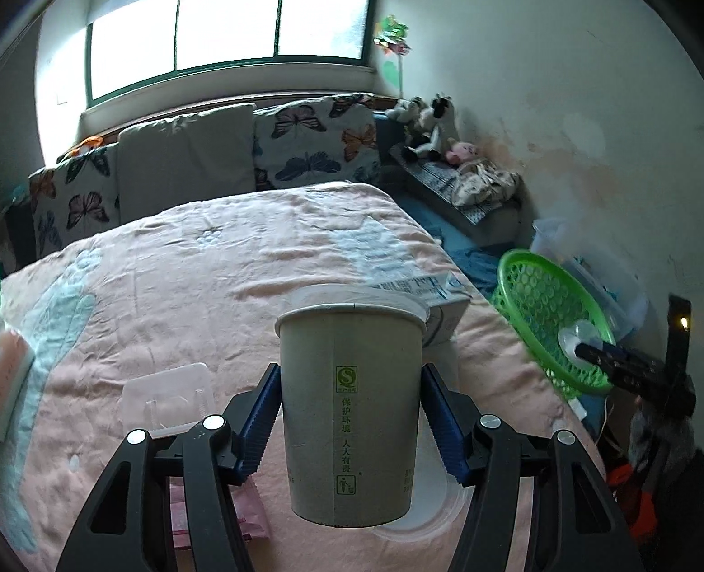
The picture puts the spot at (296, 323) at a depth of 0.098 meters.
For the spot at (566, 202) versus the spot at (446, 187), closer to the camera is the spot at (566, 202).
In camera coordinates, the spot at (436, 90) has a depth of 1.170 meters.
The distance of the spot at (129, 199) from the spot at (566, 202) is about 1.673 meters.
Looking through the camera, the spot at (541, 307) is about 0.455 meters away.
The spot at (241, 167) is at a depth of 0.954 meters.
